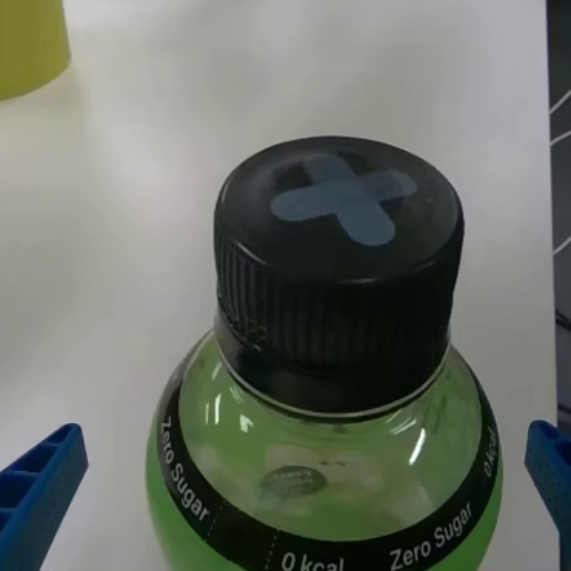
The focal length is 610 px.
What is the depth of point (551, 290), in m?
0.360
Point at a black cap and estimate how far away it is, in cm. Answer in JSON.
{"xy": [323, 276], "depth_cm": 6.3}
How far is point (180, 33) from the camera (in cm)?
62.6
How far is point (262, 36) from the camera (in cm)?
62.4
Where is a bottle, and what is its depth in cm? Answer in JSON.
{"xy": [316, 491], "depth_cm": 8.2}
